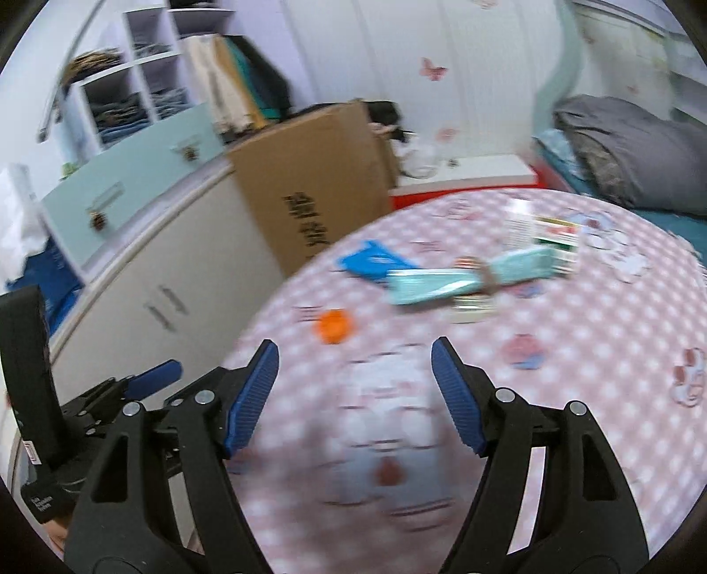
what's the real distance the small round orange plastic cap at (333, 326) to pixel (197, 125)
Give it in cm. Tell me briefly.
approx 99.4 centimetres
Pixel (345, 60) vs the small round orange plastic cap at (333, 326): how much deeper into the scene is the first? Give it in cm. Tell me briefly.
Just about 83.1 centimetres.
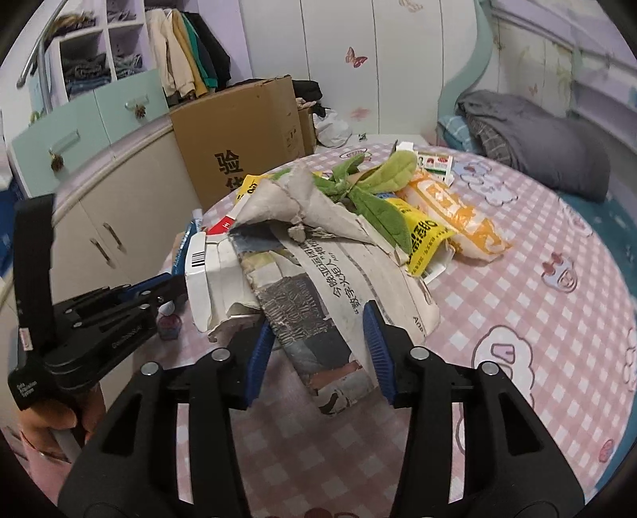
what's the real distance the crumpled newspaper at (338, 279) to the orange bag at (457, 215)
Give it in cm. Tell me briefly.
approx 12.7 centimetres
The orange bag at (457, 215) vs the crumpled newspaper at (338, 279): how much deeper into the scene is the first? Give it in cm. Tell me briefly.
Just about 5.5 centimetres.
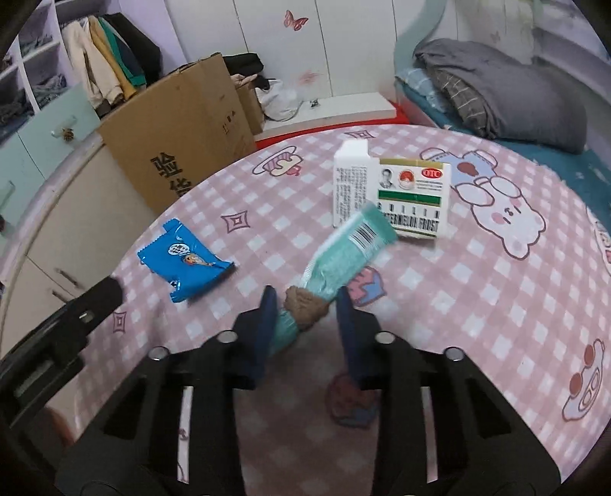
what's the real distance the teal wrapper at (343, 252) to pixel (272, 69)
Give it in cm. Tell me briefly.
approx 127.0 centimetres
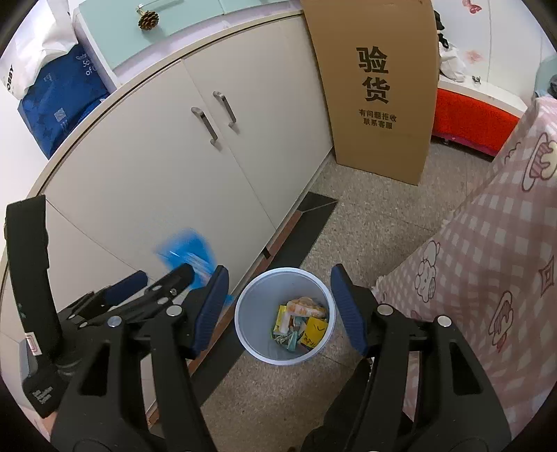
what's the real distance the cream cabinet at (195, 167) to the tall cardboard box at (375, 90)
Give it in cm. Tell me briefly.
approx 65.0 centimetres
